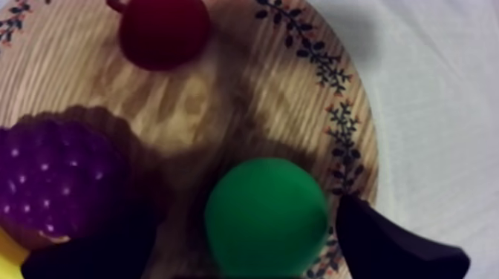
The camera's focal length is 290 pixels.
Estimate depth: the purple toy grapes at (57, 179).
About 4 inches
